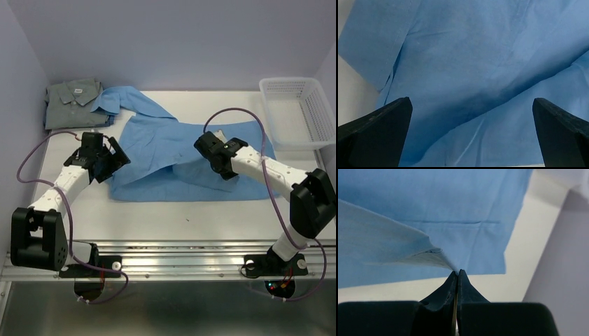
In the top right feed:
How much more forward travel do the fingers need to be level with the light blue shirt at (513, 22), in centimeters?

10.7 centimeters.

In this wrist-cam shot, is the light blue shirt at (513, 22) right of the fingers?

Yep.

